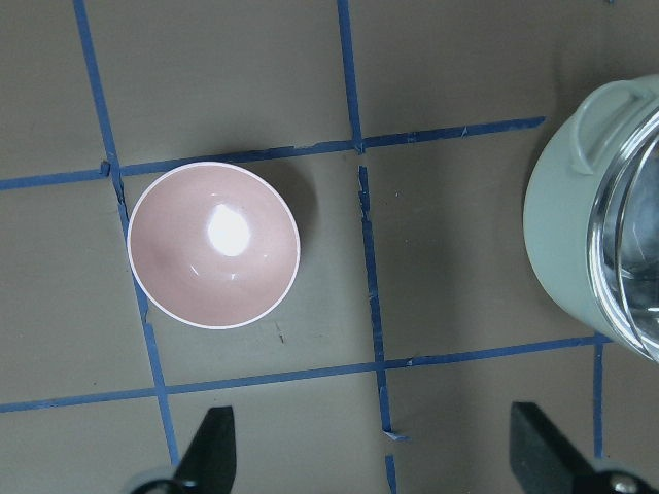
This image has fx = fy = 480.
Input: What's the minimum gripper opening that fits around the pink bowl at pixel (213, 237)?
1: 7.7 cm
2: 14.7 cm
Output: 2
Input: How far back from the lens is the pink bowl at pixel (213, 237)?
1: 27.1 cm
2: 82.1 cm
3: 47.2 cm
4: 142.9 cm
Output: 3
